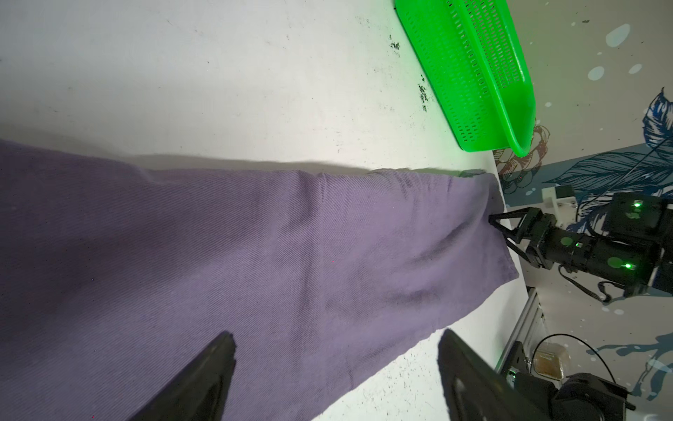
The left/right gap between the gripper fingers and the green basket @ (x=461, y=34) measures 19 centimeters to the right.
In the tool frame, the up-or-down offset from the tool line to the green basket is 14 centimeters up.
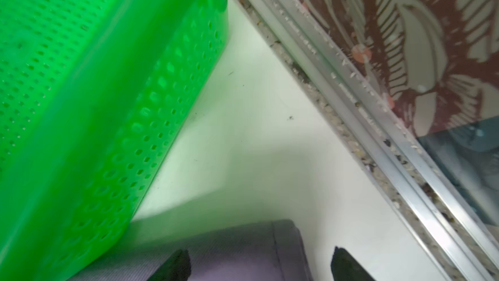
The left/right gap between the gripper fingers and the green basket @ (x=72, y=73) measures 4 centimeters to the left.
In the tool frame, the up-or-down offset from the tool line to the green basket is 8 centimeters up.
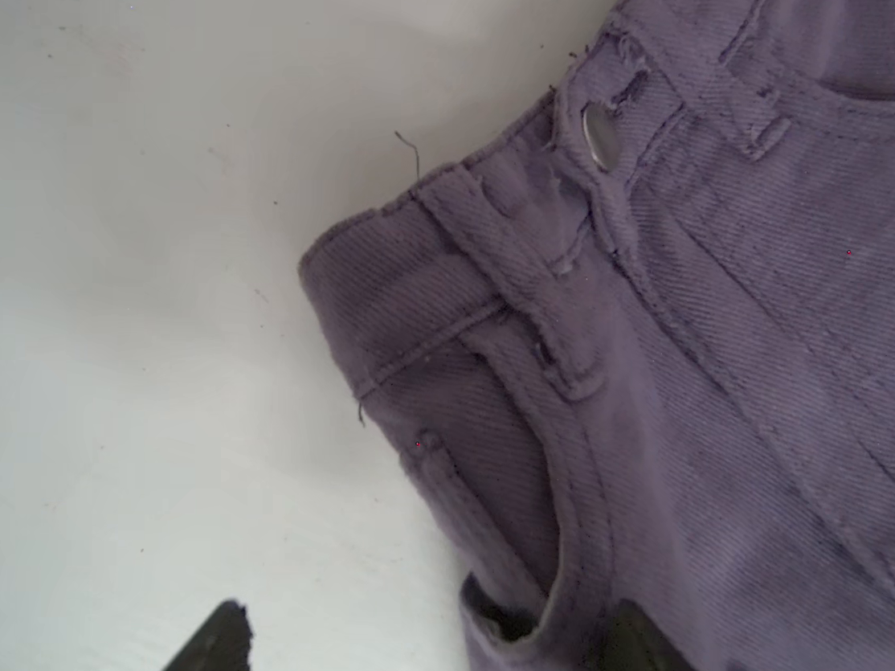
The left/right gap between the gripper fingers and the dusty purple-grey cloth trousers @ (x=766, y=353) measures 9 centimeters to the right.
